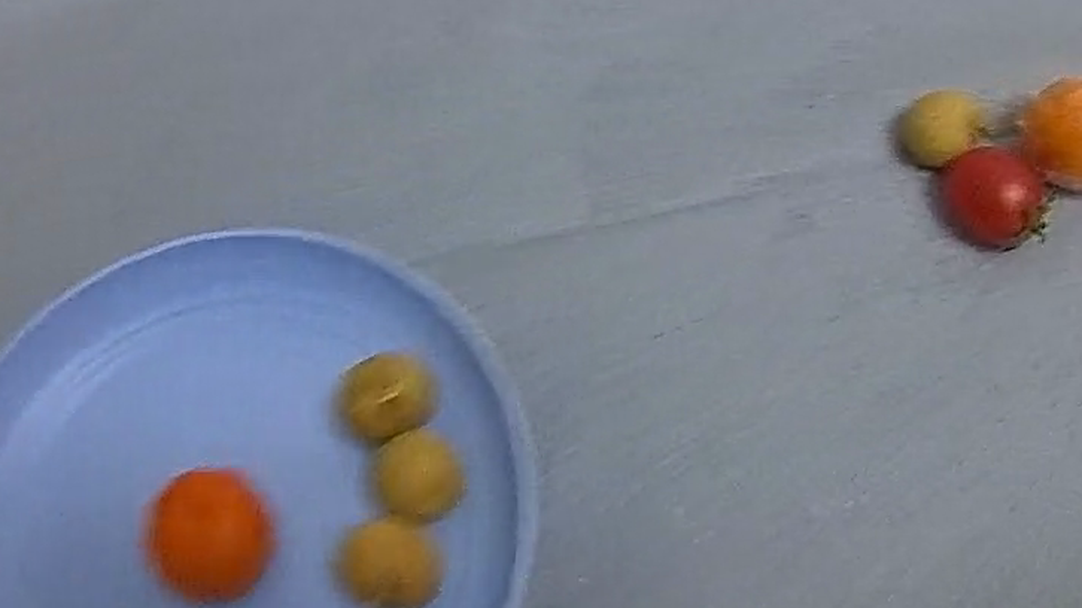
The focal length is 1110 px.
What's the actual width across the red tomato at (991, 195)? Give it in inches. 1.3 inches
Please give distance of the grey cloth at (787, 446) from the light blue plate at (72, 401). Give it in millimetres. Somewhere around 224 millimetres.
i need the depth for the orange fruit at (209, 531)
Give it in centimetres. Roughly 28.5 centimetres from the viewpoint.
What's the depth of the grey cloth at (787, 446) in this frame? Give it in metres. 0.316 metres, roughly.
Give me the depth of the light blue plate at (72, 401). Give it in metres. I'd say 0.328 metres.
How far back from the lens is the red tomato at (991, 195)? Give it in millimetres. Roughly 332 millimetres from the viewpoint.
